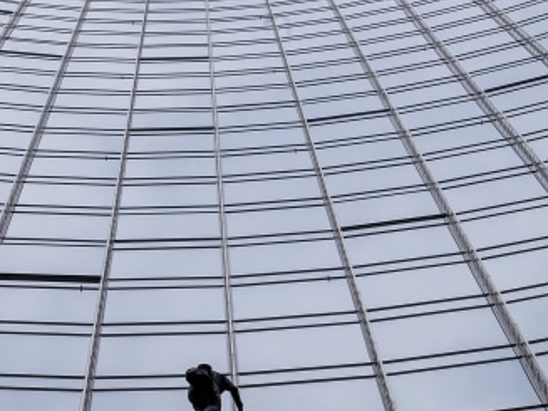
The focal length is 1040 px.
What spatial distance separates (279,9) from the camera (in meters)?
45.6

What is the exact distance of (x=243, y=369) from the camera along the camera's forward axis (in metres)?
22.3

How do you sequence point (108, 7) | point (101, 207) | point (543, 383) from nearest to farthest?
point (543, 383), point (101, 207), point (108, 7)

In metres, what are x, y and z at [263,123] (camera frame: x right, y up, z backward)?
(-0.34, 2.73, -34.68)

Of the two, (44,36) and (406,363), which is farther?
(44,36)

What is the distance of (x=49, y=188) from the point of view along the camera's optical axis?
29.8m

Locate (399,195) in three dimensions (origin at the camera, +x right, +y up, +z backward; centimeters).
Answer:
(349, 29, -2944)

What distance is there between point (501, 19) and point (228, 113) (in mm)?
11637

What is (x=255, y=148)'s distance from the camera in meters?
32.8

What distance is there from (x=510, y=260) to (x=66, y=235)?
37.1 ft

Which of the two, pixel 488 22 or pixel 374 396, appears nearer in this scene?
pixel 374 396

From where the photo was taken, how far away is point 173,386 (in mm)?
21483

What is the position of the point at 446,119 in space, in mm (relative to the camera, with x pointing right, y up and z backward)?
(5449, 2719, -33417)

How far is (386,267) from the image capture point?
25981 mm

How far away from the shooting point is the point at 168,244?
1080 inches

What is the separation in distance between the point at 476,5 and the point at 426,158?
12800 millimetres

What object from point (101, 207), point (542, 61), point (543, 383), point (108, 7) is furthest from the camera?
point (108, 7)

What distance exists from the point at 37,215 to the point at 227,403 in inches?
386

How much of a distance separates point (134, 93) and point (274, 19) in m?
9.74

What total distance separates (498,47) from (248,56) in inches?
370

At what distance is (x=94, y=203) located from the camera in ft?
95.6

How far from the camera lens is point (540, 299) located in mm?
23780

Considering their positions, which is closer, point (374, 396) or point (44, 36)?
point (374, 396)
